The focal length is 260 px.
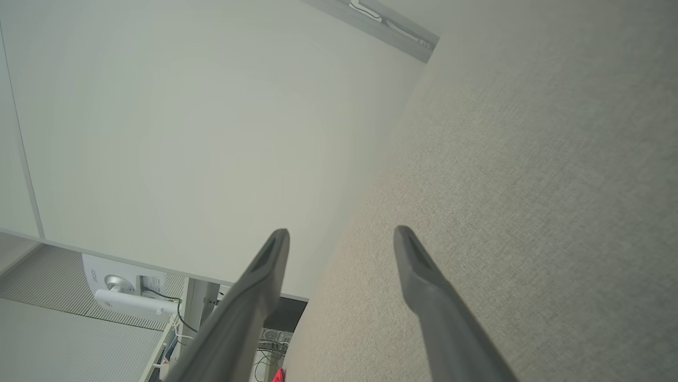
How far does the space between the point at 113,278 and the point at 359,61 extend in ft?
4.274

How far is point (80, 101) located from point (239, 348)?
3.089ft

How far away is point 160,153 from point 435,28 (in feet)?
2.672

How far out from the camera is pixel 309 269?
1034mm

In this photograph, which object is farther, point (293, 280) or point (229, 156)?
point (293, 280)

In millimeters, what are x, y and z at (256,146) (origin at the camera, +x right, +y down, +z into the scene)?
(-242, -191, 760)

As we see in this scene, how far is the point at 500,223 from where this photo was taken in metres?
0.185

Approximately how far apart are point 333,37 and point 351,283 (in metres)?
0.587

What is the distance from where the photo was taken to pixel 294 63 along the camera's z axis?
657mm

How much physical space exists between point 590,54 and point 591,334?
0.553ft

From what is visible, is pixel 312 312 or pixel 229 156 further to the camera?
pixel 229 156

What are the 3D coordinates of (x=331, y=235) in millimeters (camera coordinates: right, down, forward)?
(-26, 85, 948)

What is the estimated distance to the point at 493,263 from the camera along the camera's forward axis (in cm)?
18.1

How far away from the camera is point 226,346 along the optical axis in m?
0.060

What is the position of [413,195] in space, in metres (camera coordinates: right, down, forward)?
(0.085, -0.019, 0.299)

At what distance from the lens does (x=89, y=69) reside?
2.035 ft

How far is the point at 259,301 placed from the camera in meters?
0.077

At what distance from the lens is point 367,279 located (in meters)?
0.341

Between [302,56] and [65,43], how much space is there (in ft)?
1.883

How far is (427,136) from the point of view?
0.316 metres

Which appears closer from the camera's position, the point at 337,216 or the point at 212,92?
the point at 212,92

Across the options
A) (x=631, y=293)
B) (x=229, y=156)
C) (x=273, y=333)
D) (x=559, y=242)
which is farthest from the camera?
(x=273, y=333)

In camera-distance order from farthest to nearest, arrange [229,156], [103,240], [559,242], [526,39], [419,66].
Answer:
[103,240] > [229,156] > [419,66] > [526,39] > [559,242]
